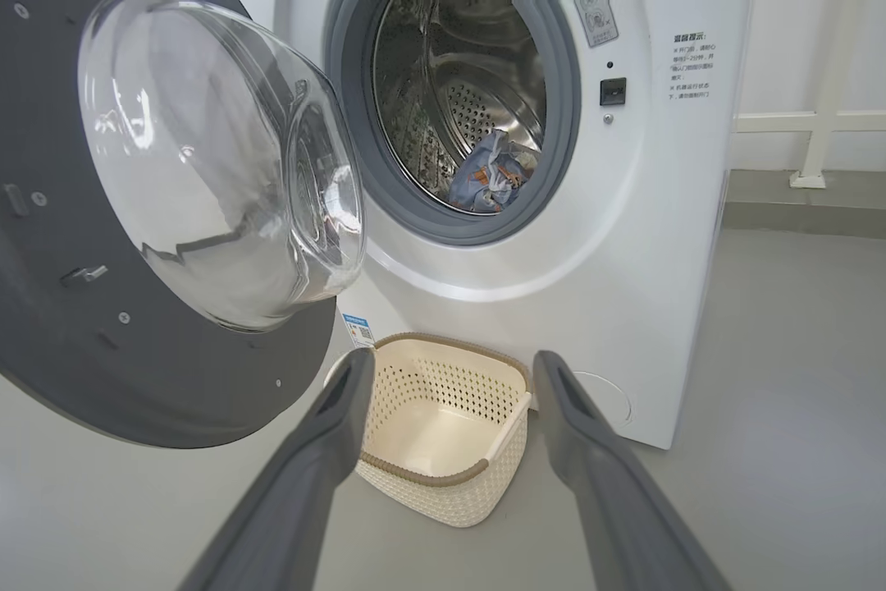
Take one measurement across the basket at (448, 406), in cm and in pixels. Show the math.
True size ≈ 23.5 cm
Edge pixels: (432, 518), (458, 341)
Size in pixels = √((458 − 432)² + (518 − 341)²) = 179 px
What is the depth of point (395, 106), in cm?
55.9
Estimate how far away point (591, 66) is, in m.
0.33
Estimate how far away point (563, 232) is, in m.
0.43
